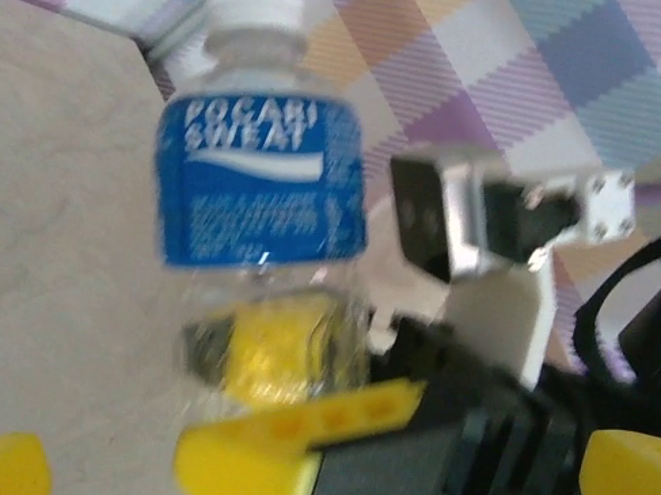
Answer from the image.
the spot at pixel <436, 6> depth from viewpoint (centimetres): 65.1
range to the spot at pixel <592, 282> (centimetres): 60.3
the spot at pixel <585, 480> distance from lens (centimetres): 9.5
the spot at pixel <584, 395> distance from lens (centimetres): 18.7
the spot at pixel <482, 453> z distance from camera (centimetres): 14.0
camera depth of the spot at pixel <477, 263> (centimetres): 16.7
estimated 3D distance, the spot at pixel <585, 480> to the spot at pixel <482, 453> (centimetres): 4.8
